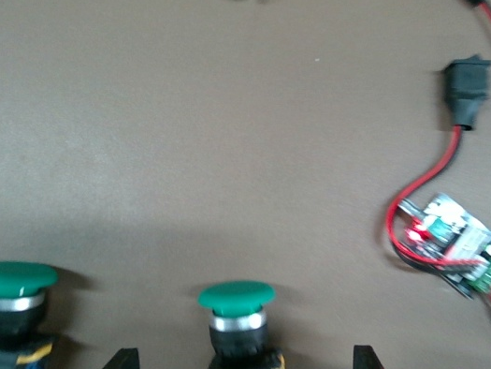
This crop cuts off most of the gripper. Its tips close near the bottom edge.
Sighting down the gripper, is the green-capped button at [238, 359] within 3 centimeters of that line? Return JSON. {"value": true}
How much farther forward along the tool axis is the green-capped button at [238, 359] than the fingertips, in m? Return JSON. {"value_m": 0.015}
